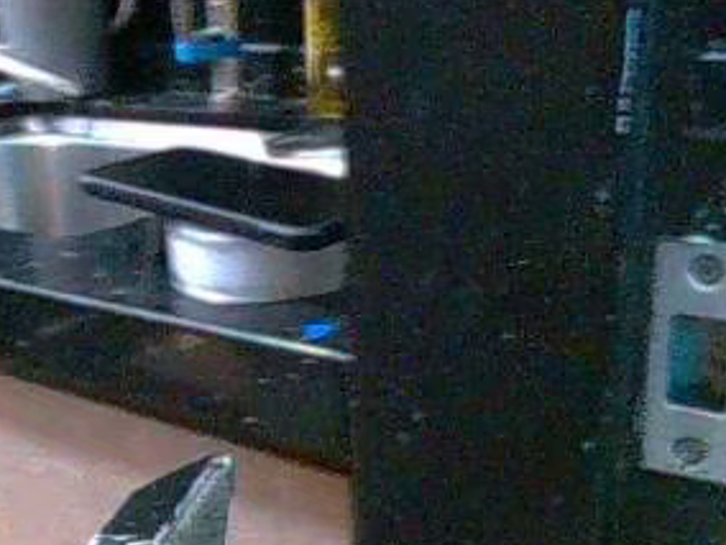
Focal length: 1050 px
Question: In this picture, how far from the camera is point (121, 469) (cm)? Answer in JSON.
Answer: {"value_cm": 54.7}

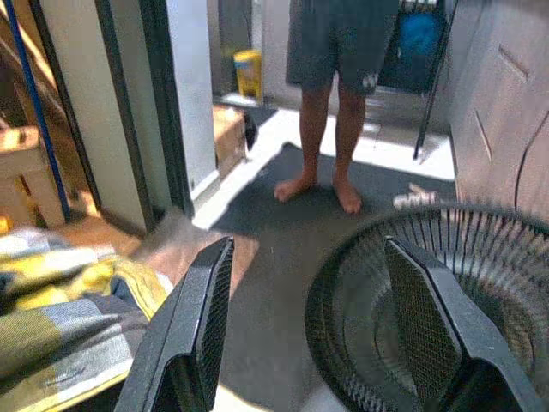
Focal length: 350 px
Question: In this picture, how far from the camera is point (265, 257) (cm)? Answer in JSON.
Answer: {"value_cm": 104.0}

